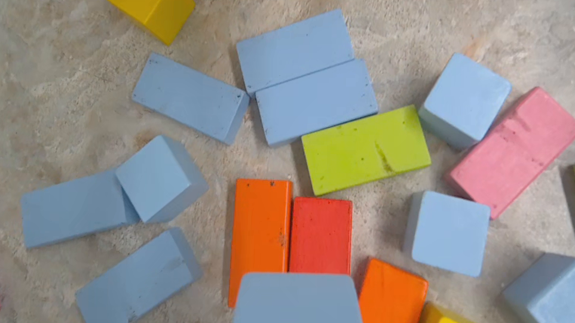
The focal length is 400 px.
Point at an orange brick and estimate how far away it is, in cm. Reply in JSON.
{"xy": [263, 199], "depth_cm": 19.9}
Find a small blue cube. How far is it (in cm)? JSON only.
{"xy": [446, 231], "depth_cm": 17.2}
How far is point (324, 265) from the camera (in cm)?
19.0
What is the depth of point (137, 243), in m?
0.220
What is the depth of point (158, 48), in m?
0.236
